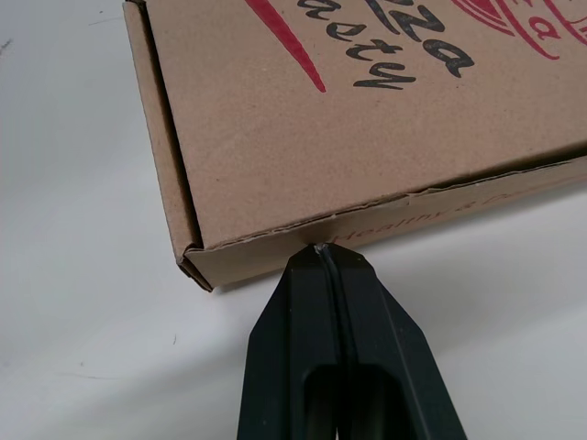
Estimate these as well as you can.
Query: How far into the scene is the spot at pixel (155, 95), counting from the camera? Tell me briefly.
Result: 97 millimetres from the camera.
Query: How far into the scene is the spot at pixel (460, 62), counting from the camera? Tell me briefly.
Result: 101 millimetres from the camera.
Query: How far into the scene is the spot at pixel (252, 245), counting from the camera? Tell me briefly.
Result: 83 millimetres from the camera.
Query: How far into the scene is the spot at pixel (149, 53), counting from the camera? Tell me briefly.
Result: 101 millimetres from the camera.
